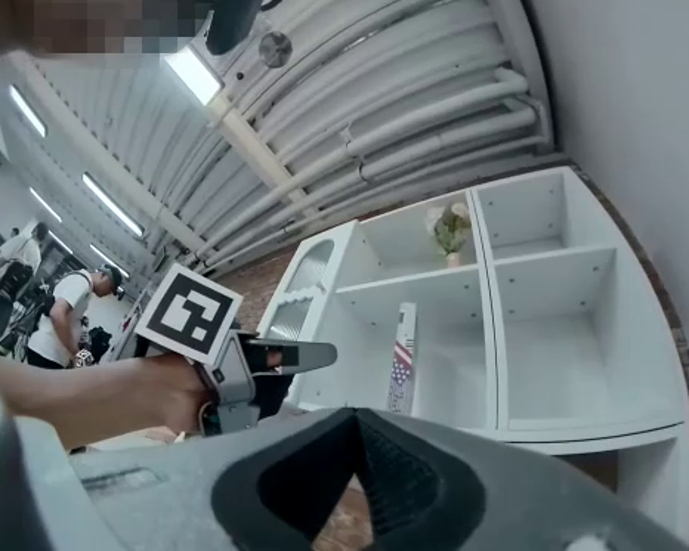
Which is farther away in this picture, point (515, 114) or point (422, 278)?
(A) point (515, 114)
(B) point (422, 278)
(A)
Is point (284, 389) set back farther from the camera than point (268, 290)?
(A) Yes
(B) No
(B)
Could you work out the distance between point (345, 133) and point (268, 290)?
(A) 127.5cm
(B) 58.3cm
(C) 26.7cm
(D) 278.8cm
(A)
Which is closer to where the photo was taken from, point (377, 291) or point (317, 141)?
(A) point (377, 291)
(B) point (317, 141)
(A)
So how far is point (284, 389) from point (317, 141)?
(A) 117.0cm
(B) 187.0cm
(B)
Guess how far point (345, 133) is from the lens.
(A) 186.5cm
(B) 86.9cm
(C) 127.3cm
(C)
